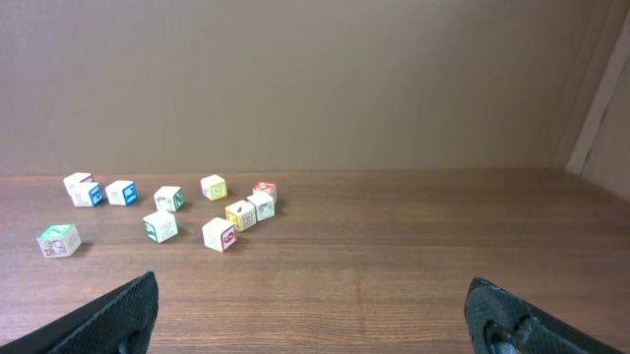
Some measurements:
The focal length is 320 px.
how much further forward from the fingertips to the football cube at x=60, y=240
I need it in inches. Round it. 10 inches.
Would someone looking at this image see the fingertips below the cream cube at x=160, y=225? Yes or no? Yes.
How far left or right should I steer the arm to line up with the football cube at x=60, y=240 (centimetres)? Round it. Left by 31 centimetres.
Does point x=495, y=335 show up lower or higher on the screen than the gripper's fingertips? Lower.
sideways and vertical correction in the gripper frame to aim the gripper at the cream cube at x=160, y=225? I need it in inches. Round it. Left by 8 inches and down by 6 inches.
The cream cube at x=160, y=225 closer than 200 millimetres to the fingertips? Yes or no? No.
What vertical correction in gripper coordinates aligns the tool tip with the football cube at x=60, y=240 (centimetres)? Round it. Down by 16 centimetres.
